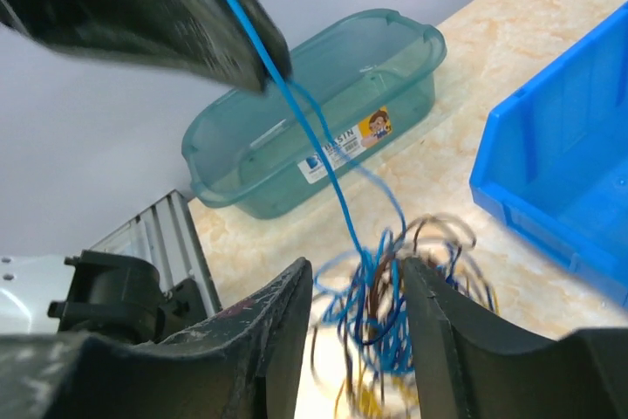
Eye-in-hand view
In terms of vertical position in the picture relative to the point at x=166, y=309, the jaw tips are further up.
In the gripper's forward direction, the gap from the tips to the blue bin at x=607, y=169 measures 19 centimeters.
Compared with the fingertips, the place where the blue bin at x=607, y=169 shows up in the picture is higher.
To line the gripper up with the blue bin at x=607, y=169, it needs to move 24 centimeters right.
